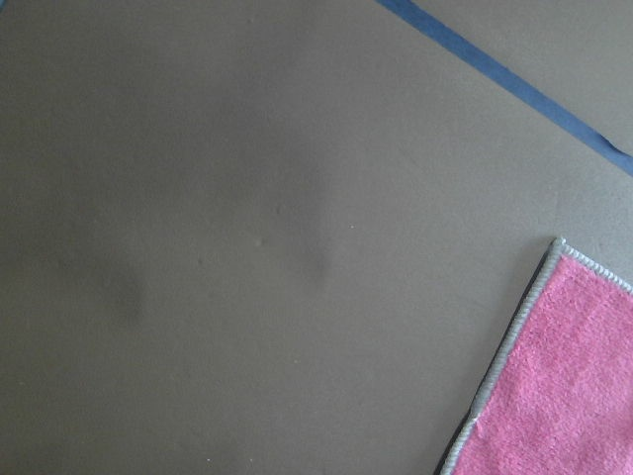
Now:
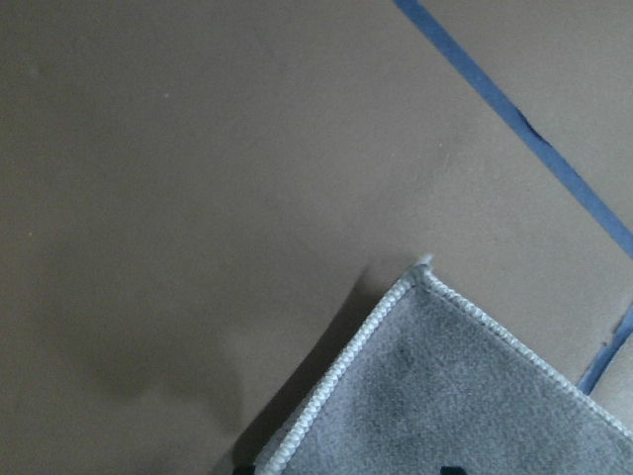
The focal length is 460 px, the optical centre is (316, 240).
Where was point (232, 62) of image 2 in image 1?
[386, 181]
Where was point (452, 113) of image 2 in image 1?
[551, 156]
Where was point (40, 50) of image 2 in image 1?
[253, 227]
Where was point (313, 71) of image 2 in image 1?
[444, 164]
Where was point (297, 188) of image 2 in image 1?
[455, 259]
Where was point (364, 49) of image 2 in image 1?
[477, 130]
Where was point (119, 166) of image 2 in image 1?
[333, 291]
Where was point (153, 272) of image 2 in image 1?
[377, 355]
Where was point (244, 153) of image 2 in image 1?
[413, 248]
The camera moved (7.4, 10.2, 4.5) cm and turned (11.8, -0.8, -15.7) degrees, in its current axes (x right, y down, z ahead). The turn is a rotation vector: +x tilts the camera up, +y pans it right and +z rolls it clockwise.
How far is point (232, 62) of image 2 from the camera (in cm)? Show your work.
Same point in image 1: (386, 181)
Lens distortion: small
With the camera's turn undone = (386, 181) rotated by (-11.8, 0.8, 15.7) degrees = (393, 297)
Disparity in y = 297 - 62 = 235 px
Pixels from centre = 297 - 240 = 57 px
Depth = (focal length · move down - pixels from centre · move ahead) / disparity = (460 · 10.2 - 57 · 4.5) / 235 = (4692 - 256.5) / 235 = 4435.5 / 235 = 18.9 cm
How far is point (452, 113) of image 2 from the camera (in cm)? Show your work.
Same point in image 1: (551, 156)
Lens distortion: small
With the camera's turn undone = (551, 156) rotated by (-11.8, 0.8, 15.7) degrees = (560, 318)
Disparity in y = 318 - 113 = 205 px
Pixels from centre = 318 - 240 = 78 px
Depth = (focal length · move down - pixels from centre · move ahead) / disparity = (460 · 10.2 - 78 · 4.5) / 205 = (4692 - 351) / 205 = 4341 / 205 = 21.2 cm
